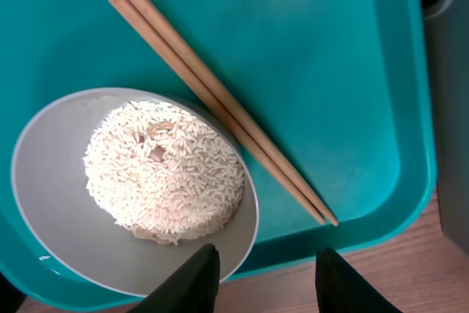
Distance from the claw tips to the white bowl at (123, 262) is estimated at 5 in.
